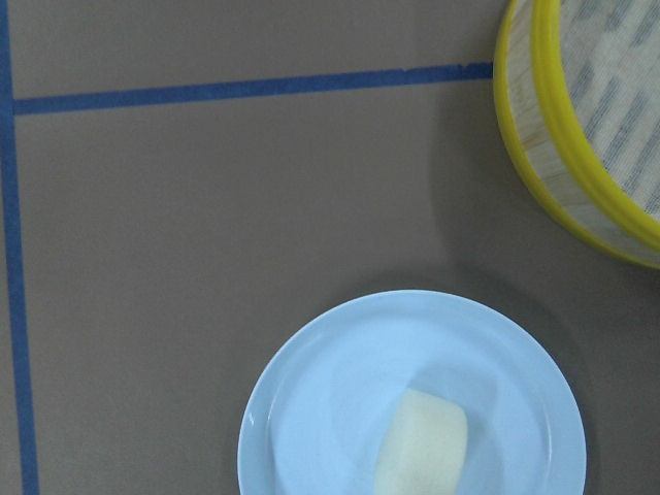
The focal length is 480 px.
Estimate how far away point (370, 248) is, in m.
0.272
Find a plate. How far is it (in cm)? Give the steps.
Pixel: (324, 397)
Edges: (253, 392), (570, 392)
Apparent span = 570 - 253 = 317 px
Actual span: about 16.7 cm
Depth = focal length * actual span / apparent span = 480 * 16.7 / 317 = 25.3 cm
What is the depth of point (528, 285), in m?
0.270
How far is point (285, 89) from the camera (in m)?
0.273
